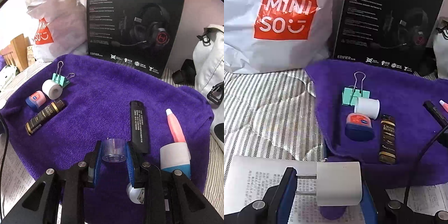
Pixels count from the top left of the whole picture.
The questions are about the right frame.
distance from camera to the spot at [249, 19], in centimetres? 21.5 cm
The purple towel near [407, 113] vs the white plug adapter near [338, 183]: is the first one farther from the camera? yep
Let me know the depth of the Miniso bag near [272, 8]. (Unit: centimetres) 20.9 cm
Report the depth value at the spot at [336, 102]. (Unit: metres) 0.250 m
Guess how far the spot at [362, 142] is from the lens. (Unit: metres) 0.217 m
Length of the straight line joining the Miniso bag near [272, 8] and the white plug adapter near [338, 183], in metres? 0.248 m
